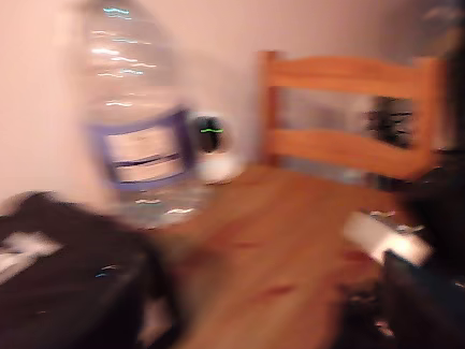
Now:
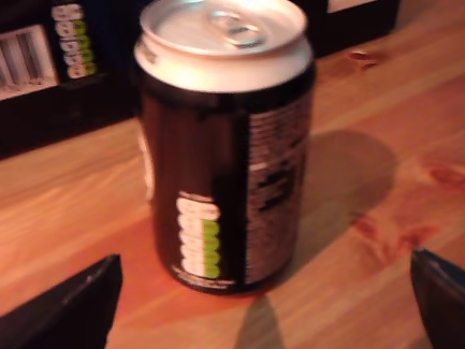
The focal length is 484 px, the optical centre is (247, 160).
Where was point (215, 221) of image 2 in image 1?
out of view
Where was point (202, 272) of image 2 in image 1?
out of view
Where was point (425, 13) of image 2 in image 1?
[211, 296]
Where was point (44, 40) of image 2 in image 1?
out of view
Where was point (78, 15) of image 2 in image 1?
out of view
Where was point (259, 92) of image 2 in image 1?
out of view
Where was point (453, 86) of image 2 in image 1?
out of view
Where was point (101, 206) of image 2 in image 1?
out of view
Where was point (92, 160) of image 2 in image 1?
out of view
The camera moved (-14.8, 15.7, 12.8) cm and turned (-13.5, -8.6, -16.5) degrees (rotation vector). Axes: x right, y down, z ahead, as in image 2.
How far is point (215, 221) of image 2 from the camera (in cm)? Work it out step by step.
In image 1: out of view, so can't triangulate
Depth by eye ≈ 17.6 cm
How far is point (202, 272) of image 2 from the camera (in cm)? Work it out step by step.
In image 1: out of view, so can't triangulate
Depth by eye ≈ 19.4 cm
